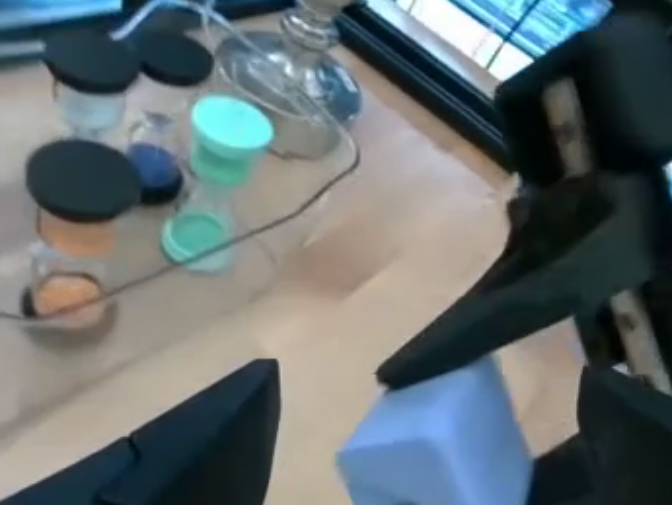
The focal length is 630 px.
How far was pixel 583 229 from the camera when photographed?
0.171 meters

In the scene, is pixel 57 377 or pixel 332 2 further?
pixel 332 2

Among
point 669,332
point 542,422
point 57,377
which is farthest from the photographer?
point 542,422

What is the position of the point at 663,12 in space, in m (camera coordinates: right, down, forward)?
(0.457, -0.334, 0.866)

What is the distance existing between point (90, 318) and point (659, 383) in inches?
10.73

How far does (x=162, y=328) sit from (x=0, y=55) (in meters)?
0.248

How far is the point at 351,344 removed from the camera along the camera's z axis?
404mm

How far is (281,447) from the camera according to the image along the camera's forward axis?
336 millimetres

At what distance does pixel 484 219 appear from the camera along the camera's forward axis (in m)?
0.561

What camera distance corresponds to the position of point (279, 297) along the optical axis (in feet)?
1.346

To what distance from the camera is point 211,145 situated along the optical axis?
1.095 ft

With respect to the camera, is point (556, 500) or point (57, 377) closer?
point (556, 500)

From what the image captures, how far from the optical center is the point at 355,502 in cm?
15.1

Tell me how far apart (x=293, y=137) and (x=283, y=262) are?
12.6 cm

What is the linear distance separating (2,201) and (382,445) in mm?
323

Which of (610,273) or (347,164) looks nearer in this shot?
(610,273)

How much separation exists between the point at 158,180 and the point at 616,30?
319 mm

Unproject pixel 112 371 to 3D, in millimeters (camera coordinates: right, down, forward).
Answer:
(-116, 62, 332)

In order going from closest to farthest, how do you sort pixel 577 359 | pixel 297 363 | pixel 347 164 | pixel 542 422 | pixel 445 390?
pixel 445 390, pixel 297 363, pixel 542 422, pixel 577 359, pixel 347 164

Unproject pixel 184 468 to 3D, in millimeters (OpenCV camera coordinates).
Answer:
(-16, 23, 68)

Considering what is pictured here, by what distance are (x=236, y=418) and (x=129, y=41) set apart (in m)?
0.354

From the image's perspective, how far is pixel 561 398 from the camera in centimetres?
43.9

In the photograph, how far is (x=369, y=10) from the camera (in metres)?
0.720
